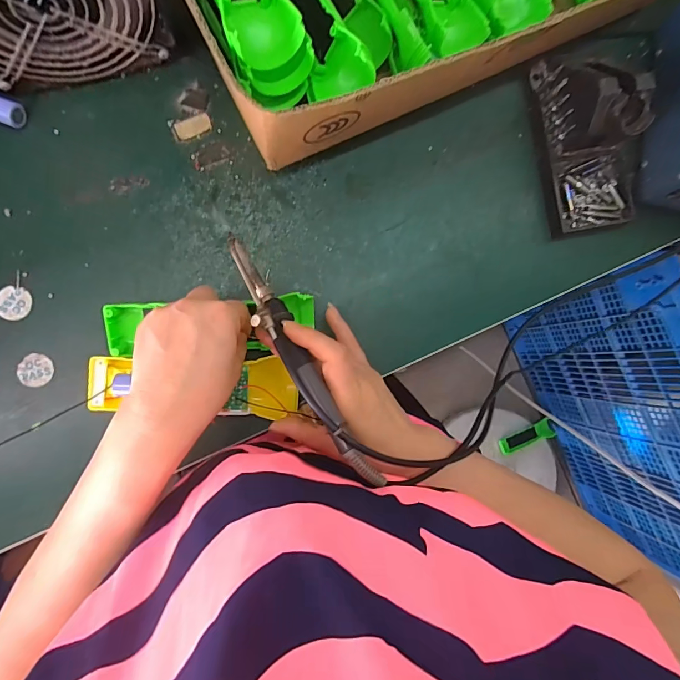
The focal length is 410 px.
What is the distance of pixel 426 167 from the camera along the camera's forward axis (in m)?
0.371

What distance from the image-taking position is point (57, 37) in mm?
286

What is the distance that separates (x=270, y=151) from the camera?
0.312 metres

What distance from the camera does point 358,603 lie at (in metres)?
0.161

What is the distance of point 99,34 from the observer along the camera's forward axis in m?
0.294

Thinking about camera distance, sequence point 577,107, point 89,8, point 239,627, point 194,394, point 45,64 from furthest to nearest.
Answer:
point 577,107 > point 45,64 > point 89,8 > point 194,394 > point 239,627

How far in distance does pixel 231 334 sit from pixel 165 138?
0.659 ft

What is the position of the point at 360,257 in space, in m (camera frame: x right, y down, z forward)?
(0.018, -0.073, 0.361)

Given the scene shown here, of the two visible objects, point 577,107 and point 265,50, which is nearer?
point 265,50

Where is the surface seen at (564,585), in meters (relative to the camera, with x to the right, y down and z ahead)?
(0.104, 0.114, 0.189)

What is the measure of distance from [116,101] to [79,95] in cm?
2.9

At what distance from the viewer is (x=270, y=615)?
0.495 ft

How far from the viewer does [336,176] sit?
14.17 inches

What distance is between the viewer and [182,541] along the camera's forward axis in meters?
0.215

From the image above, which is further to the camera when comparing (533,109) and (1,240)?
(533,109)

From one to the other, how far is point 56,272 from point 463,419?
974 mm

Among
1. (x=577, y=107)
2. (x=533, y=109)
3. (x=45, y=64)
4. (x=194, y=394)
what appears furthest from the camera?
(x=533, y=109)

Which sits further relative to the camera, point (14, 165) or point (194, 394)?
point (14, 165)

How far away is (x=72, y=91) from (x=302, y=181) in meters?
0.200

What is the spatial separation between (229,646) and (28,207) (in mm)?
357

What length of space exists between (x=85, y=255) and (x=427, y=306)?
29.3cm

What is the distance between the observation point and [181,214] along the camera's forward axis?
346 mm

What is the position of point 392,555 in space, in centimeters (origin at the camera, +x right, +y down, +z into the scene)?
(2.3, 9.5, 18.0)
